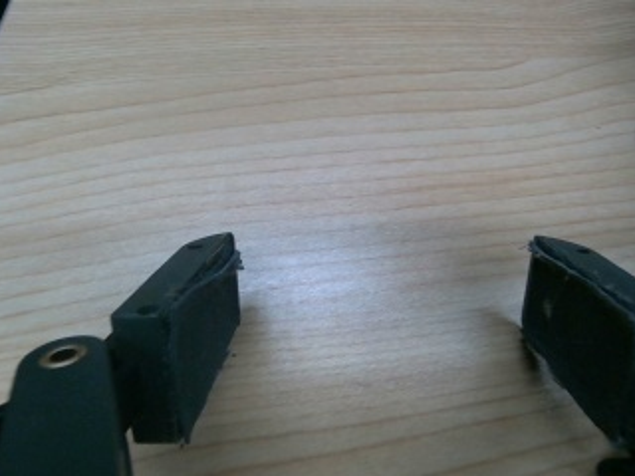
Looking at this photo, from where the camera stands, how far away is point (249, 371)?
10.8 cm

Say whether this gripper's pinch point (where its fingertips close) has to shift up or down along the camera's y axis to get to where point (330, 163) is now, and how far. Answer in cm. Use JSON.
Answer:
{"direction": "up", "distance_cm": 3.1}

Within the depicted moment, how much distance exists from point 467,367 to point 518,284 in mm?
29

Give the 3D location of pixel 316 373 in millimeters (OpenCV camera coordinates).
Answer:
(0, 34, 108)

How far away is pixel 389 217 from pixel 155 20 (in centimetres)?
12.2

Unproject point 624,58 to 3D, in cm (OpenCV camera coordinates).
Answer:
(11.7, -6.8, 15.6)

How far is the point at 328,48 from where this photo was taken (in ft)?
0.53

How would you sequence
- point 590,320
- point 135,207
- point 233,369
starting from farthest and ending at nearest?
point 135,207 → point 233,369 → point 590,320

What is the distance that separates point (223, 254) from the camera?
0.09 metres

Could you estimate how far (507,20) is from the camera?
166 mm

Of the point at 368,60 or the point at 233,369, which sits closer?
the point at 233,369

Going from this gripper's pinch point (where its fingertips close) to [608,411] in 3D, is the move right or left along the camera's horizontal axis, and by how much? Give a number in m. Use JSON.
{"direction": "right", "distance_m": 0.032}

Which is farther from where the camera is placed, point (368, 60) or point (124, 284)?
point (368, 60)

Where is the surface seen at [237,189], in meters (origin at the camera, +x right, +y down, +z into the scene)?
(-0.024, -0.015, 0.133)

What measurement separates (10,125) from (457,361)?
0.16 metres

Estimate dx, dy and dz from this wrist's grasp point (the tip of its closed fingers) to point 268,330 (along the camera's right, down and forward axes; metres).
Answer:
(-0.029, 0.016, 0.000)

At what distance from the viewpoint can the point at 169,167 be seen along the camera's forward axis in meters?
0.14

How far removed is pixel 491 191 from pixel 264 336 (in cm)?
8.0

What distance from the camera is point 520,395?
0.340 feet

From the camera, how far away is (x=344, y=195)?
0.13m

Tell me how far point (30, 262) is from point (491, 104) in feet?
0.50

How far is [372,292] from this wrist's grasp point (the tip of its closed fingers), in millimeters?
9

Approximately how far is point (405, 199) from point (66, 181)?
0.10 meters

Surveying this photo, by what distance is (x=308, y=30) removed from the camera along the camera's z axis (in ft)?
0.54

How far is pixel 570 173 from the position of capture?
0.13 meters

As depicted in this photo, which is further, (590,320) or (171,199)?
(171,199)

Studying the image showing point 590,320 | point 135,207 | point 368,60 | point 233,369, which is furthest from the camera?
point 368,60
